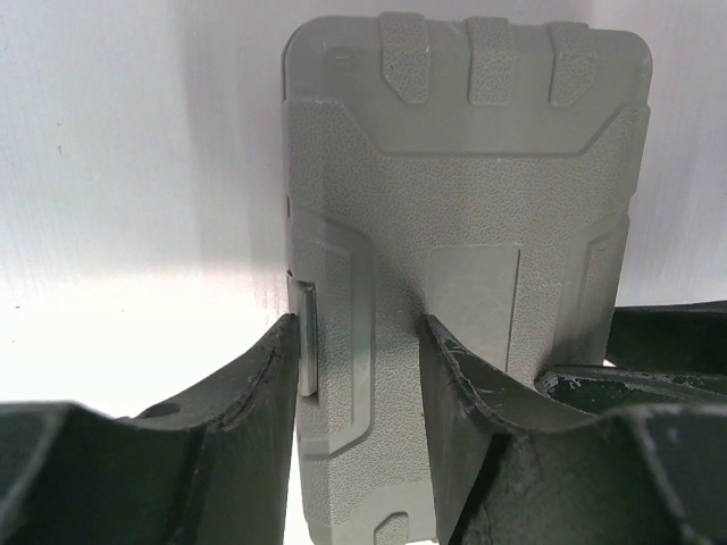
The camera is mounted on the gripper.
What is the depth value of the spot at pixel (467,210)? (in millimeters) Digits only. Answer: 138
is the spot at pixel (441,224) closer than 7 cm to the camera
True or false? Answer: False
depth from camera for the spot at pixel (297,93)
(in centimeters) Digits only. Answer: 12.2
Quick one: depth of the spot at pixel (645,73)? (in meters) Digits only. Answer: 0.136
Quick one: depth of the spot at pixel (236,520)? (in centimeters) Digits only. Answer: 7.5
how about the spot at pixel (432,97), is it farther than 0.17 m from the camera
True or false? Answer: False
